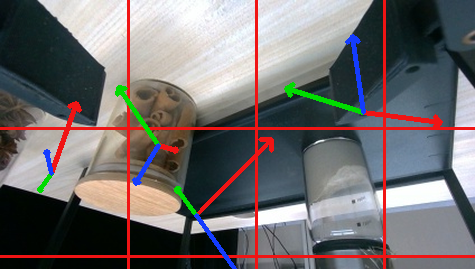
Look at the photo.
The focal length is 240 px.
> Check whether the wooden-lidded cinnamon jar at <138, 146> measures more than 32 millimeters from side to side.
yep
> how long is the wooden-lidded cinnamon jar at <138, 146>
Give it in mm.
approx. 121 millimeters
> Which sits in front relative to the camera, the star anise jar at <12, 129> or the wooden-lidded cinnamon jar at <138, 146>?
the wooden-lidded cinnamon jar
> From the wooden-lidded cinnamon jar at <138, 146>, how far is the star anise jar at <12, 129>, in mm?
approx. 143 millimeters
